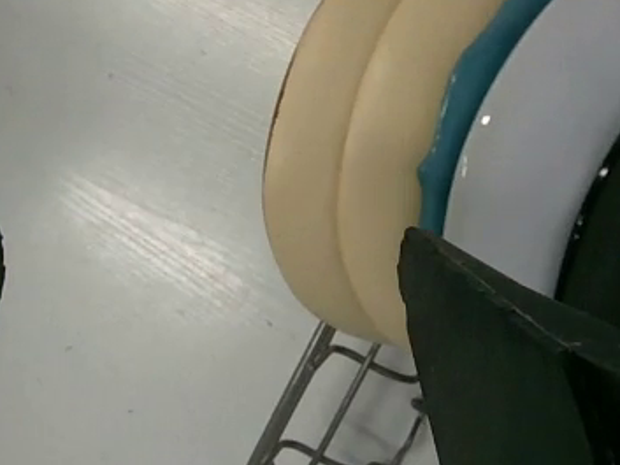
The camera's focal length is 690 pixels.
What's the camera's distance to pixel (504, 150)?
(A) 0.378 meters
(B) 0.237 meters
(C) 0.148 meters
(B) 0.237 meters
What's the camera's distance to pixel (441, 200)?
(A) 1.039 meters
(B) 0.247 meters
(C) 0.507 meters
(B) 0.247 meters
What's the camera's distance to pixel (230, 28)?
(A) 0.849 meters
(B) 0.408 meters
(B) 0.408 meters
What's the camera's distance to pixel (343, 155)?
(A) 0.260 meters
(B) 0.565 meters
(A) 0.260 meters
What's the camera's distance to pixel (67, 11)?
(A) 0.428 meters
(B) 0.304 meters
(A) 0.428 meters
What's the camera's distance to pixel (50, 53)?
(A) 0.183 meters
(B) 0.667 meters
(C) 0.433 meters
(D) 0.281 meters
(C) 0.433 meters
